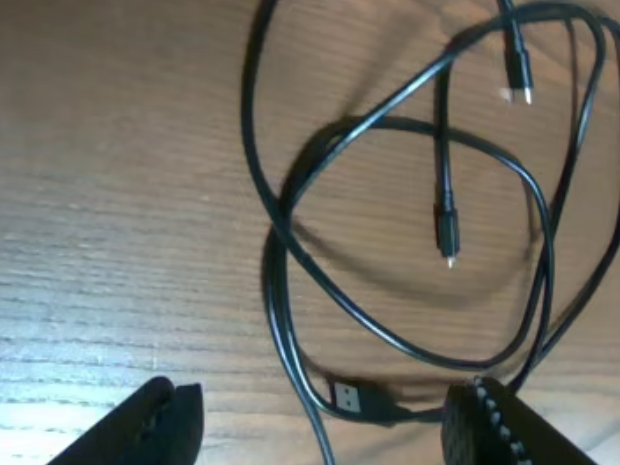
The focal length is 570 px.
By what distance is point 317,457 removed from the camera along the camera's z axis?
261 millimetres

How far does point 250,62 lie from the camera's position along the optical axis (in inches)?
8.43

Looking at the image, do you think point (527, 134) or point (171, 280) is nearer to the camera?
point (171, 280)

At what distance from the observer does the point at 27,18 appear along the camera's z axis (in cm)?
17.9

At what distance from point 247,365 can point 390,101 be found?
125mm

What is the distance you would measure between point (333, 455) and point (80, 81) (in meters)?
0.191

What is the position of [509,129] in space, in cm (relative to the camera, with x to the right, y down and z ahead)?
(9.9, -5.1, 28.0)

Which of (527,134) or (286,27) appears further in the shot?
(527,134)

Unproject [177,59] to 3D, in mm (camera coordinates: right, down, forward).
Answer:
(-47, -62, 202)

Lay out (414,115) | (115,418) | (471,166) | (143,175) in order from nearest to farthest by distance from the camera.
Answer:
(115,418) → (143,175) → (414,115) → (471,166)

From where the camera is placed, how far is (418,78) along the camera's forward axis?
246 millimetres

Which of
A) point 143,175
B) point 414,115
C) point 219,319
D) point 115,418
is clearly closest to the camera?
point 115,418

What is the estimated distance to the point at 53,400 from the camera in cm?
20.4

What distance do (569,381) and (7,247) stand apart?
0.302 m

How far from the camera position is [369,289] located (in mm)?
258

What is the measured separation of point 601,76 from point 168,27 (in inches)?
9.23

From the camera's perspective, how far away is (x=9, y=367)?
0.643ft

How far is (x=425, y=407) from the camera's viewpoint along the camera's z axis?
28.6 centimetres

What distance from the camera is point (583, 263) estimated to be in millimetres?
323

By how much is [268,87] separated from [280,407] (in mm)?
134

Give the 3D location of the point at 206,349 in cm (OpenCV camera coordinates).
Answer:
(-4.0, 4.6, 22.7)

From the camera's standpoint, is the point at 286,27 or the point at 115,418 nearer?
the point at 115,418

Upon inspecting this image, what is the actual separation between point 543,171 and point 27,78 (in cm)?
24.2
